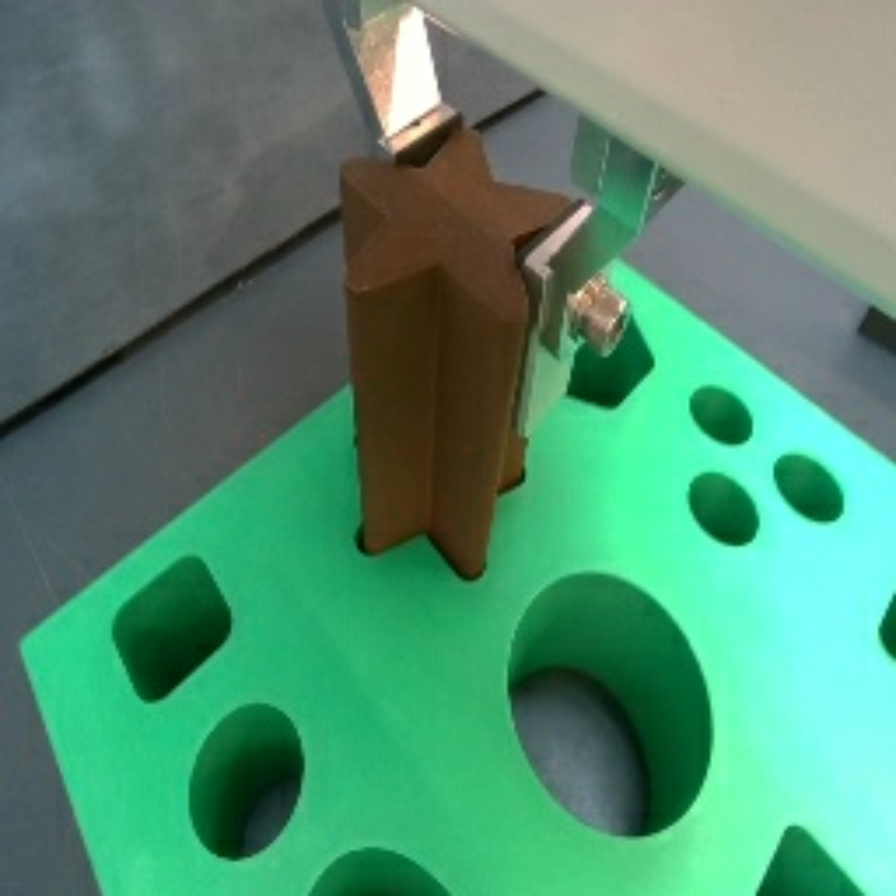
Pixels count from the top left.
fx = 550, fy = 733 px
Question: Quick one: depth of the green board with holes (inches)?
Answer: 5.4 in.

